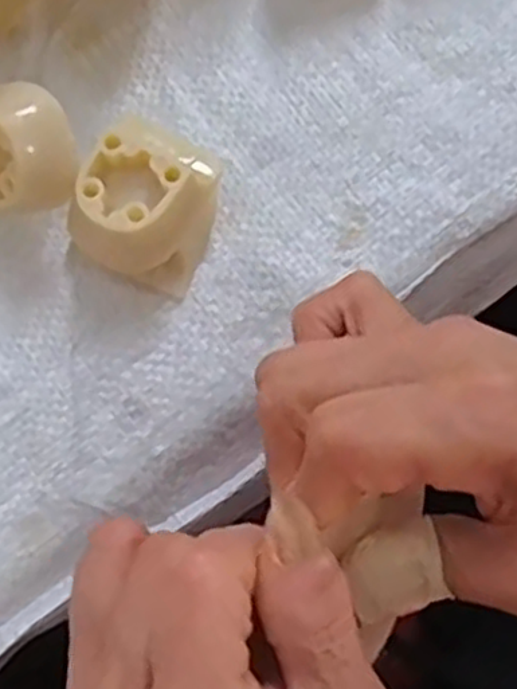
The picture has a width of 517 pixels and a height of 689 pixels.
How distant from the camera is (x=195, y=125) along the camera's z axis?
30.2cm

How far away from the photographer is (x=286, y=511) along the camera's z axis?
177 mm

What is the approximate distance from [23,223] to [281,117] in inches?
3.74

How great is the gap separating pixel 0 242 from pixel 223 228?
0.243 feet

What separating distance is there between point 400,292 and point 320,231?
0.111 ft

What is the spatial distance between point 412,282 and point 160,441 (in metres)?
0.100

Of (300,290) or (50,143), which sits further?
(300,290)

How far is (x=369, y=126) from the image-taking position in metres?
0.306

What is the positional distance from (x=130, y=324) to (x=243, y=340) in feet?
0.121

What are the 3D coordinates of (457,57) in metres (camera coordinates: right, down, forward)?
(0.069, -0.100, 0.314)

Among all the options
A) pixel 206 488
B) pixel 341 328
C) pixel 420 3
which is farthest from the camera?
pixel 420 3

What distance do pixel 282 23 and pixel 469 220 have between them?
3.79 inches

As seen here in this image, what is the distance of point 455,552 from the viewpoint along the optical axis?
0.659ft

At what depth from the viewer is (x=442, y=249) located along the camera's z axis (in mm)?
299

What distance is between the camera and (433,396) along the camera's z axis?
0.596ft

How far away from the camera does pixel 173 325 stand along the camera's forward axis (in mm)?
284

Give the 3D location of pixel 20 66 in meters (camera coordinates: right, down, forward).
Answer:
(-0.083, -0.096, 0.305)

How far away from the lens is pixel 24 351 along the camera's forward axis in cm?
27.7

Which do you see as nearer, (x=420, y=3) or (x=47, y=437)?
(x=47, y=437)

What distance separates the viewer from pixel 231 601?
6.65 inches

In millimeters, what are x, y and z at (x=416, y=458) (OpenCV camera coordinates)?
(32, 23, 178)

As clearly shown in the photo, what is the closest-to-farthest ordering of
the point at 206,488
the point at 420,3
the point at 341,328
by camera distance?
the point at 341,328 < the point at 206,488 < the point at 420,3

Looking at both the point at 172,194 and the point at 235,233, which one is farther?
the point at 235,233
